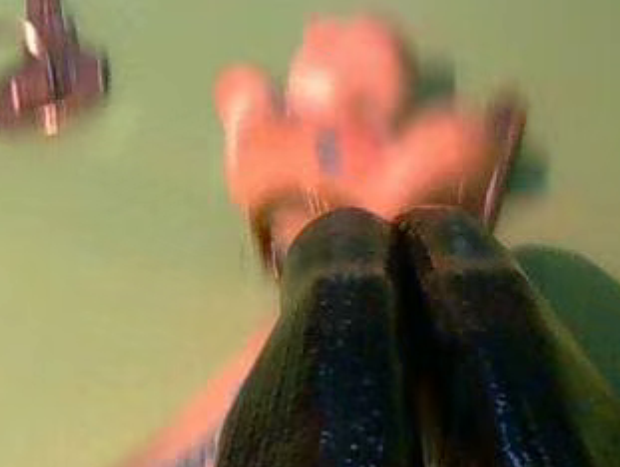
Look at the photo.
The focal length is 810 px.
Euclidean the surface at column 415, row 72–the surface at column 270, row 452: 9.1 centimeters
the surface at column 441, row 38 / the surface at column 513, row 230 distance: 3.8 centimeters
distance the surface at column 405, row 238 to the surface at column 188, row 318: 5.8 centimeters
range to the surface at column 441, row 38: 14.1 centimeters
